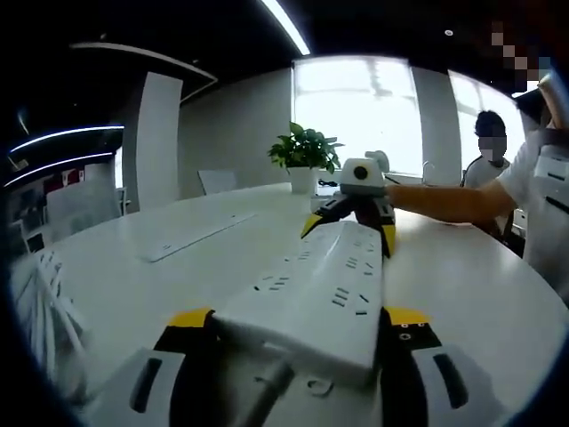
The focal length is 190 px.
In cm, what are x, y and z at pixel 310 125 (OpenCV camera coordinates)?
(23.3, -131.3, 228.2)

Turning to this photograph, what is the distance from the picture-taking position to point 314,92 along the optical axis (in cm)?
212.7

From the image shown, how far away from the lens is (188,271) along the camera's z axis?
176mm

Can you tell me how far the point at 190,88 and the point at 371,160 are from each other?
3.690m

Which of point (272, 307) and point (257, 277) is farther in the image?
point (257, 277)

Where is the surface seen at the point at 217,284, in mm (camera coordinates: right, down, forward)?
(-71, 56, 159)

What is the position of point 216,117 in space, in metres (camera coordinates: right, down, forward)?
(-1.256, -1.729, 2.541)

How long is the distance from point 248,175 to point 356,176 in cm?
252.0

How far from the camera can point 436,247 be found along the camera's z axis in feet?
0.735

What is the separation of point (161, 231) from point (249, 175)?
2.434m

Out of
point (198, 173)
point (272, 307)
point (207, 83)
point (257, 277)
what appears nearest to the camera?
point (272, 307)

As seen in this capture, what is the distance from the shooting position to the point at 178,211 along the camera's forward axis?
1.712 feet

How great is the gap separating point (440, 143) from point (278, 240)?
2.597 metres

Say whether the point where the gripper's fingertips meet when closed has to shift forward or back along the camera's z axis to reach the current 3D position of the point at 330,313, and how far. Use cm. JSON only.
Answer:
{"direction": "back", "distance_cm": 4.1}

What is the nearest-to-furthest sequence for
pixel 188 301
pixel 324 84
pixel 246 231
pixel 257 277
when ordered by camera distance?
pixel 188 301
pixel 257 277
pixel 246 231
pixel 324 84

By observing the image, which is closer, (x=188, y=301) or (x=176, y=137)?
(x=188, y=301)

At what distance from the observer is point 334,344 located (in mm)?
65

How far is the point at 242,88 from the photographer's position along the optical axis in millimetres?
2303

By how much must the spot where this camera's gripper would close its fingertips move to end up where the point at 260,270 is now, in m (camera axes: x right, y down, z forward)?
(-0.032, -0.002, 0.063)

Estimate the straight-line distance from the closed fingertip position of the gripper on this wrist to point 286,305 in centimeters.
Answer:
3.8

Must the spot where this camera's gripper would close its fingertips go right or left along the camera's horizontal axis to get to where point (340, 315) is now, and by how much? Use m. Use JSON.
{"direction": "right", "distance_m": 0.026}

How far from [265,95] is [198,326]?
291.3 cm

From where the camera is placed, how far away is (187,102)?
2625 mm

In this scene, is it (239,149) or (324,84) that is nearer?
(324,84)

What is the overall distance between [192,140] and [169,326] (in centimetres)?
354.6

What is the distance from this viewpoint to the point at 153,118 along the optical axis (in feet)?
5.703

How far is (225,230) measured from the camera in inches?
12.64
